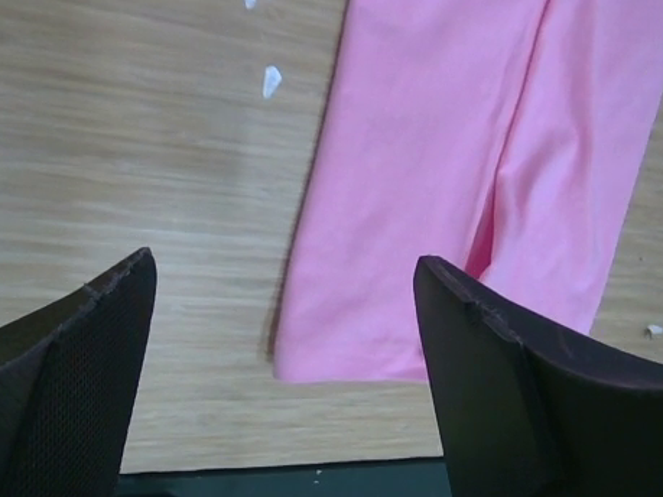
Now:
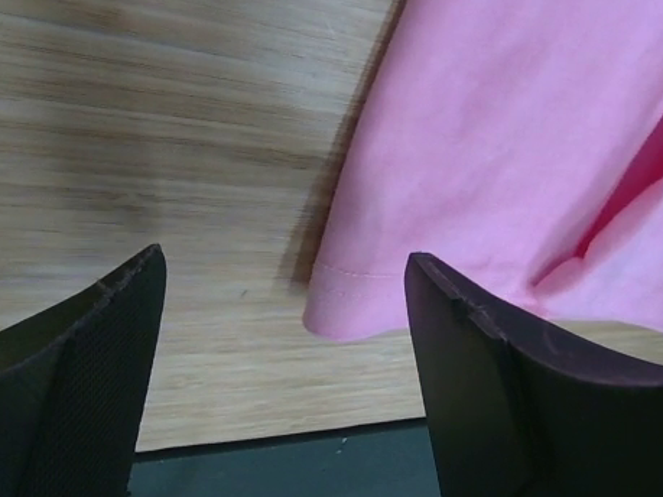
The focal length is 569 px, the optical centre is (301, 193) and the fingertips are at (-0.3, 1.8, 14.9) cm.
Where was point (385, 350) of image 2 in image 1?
[337, 402]
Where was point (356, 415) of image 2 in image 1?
[326, 453]
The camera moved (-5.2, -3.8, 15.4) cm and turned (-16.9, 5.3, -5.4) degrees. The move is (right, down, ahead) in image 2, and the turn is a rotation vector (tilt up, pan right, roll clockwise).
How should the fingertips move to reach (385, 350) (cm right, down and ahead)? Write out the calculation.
In image 1: (337, 402)
Lens distortion: small
With the camera's turn undone = (337, 402) rotated by (16.9, -5.3, 5.4) degrees = (272, 225)
Parallax in y = 225 - 350 = -125 px
Pixels from centre = 225 - 193 = 32 px
Depth = (focal length × move down - pixels from centre × move ahead) / parallax = (569 × (-3.8) - 32 × 15.4) / (-125) = (-2162.2 - 492.8) / (-125) = -2655 / (-125) = 21.2 cm
Right of the camera = (x - centre x) × depth / focal length = (385 - 301) × 21.2 / 569 = 3.1 cm
Down from the camera = (y - centre y) × depth / focal length = (350 - 193) × 21.2 / 569 = 5.8 cm
From the fingertips = (right, down, depth) - fingertips = (3.1, 5.8, 21.2) - (-0.3, 1.8, 14.9) = (3.4, 4.0, 6.3) cm
Between the fingers? no
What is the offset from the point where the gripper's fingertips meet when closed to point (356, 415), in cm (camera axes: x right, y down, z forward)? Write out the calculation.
In image 1: (326, 453)
Lens distortion: small
With the camera's turn undone = (326, 453) rotated by (16.9, -5.3, 5.4) degrees = (258, 269)
Parallax in y = 269 - 415 = -146 px
Pixels from centre = 269 - 193 = 76 px
Depth = (focal length × move down - pixels from centre × move ahead) / parallax = (569 × (-3.8) - 76 × 15.4) / (-146) = (-2162.2 - 1170.4) / (-146) = -3332.6 / (-146) = 22.8 cm
Right of the camera = (x - centre x) × depth / focal length = (356 - 301) × 22.8 / 569 = 2.2 cm
Down from the camera = (y - centre y) × depth / focal length = (415 - 193) × 22.8 / 569 = 8.9 cm
From the fingertips = (right, down, depth) - fingertips = (2.2, 8.9, 22.8) - (-0.3, 1.8, 14.9) = (2.5, 7.1, 7.9) cm
Between the fingers? no
